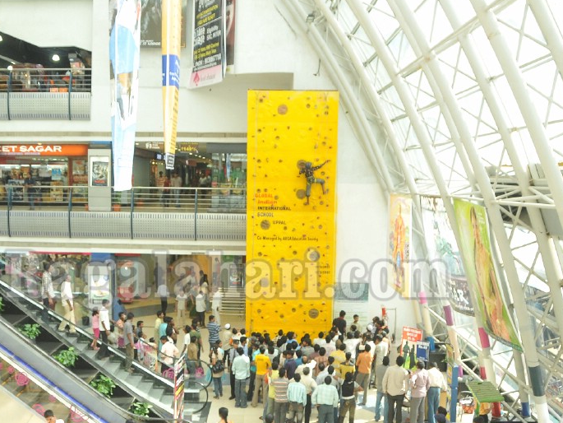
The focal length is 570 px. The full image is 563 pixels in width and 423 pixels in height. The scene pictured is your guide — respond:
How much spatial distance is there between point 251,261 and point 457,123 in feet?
27.2

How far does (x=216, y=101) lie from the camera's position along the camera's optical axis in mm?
20390

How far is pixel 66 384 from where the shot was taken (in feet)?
29.6

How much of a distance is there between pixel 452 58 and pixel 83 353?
10.2 meters

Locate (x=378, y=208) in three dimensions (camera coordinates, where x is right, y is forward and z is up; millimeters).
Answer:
(3134, 18929, 103)

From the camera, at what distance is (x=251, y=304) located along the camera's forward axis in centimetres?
1707

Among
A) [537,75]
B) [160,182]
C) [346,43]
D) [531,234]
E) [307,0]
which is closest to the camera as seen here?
[537,75]

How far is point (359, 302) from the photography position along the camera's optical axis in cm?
1853

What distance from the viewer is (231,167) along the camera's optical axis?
23.9 meters

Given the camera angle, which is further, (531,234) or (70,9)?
(70,9)

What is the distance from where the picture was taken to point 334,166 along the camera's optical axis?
17.2 meters

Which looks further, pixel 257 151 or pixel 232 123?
pixel 232 123

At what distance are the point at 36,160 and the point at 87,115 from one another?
13.8ft

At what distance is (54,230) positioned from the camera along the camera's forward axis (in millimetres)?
18407

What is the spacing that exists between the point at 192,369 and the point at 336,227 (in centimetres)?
789

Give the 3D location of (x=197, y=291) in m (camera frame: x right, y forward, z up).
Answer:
(-2.83, 19.07, -2.69)

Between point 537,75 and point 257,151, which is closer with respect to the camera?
point 537,75

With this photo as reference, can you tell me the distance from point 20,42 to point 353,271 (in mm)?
15824

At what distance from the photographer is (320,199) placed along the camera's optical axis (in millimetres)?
17334

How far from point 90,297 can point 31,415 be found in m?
9.25

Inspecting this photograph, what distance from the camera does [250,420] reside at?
38.6 ft

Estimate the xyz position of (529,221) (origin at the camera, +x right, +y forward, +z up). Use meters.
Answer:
(4.67, 11.24, -0.19)

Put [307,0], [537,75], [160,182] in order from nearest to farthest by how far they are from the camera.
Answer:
[537,75] → [307,0] → [160,182]
